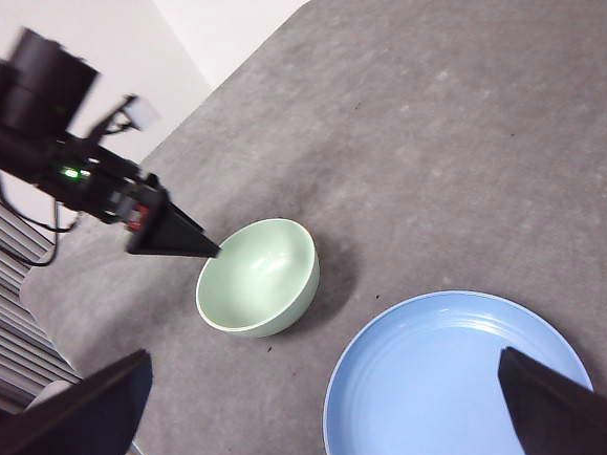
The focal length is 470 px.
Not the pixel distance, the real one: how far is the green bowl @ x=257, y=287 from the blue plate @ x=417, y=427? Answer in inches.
9.4 in
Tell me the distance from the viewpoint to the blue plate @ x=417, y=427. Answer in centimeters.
37.4 cm
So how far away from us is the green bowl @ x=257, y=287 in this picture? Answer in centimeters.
53.2 cm
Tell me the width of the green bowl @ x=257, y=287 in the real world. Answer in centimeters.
13.3 cm
